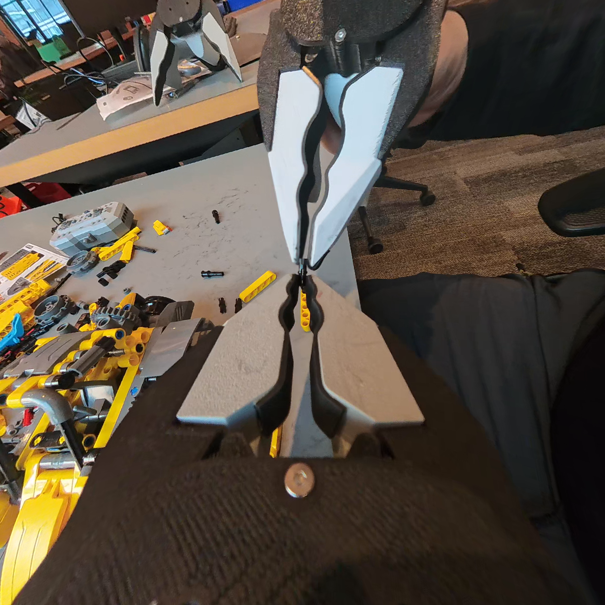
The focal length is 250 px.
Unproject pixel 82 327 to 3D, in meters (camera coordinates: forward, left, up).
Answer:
(0.263, 0.228, -0.026)

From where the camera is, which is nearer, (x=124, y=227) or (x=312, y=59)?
(x=312, y=59)

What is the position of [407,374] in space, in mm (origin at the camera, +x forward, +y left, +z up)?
(76, -32, -22)

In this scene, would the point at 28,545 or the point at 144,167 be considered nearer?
the point at 28,545

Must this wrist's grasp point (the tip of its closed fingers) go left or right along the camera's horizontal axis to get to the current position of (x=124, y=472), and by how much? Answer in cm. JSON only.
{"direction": "left", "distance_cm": 3.8}

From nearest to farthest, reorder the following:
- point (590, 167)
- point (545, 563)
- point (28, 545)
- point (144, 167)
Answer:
point (545, 563) < point (28, 545) < point (144, 167) < point (590, 167)

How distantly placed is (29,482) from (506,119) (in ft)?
1.348

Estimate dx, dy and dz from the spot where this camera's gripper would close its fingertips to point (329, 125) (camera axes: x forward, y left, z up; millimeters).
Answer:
(18, -19, 103)

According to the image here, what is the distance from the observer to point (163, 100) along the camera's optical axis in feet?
1.544

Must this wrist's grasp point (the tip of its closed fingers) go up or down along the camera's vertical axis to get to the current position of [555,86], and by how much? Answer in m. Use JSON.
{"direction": "up", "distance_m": 0.154}

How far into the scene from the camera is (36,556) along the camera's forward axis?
11.3 cm

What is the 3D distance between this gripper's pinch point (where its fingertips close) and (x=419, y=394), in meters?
0.097

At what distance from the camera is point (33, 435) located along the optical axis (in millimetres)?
141

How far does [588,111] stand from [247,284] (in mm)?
328

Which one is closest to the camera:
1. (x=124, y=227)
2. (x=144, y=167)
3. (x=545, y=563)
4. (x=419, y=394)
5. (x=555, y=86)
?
(x=545, y=563)

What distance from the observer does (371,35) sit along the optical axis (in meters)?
0.119

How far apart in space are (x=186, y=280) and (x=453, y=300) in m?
0.302

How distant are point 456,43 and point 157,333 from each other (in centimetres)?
27.8

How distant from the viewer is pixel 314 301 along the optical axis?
0.109m

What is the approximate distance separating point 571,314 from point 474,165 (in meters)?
1.474

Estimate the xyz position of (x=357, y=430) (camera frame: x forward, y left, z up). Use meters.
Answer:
(0.066, -0.014, -0.033)

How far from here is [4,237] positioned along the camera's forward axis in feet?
1.607

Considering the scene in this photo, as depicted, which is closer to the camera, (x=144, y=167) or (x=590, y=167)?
(x=144, y=167)

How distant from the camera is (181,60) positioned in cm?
47.3

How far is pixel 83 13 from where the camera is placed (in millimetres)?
729

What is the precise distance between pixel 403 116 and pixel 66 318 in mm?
378

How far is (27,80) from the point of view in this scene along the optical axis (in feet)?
7.352
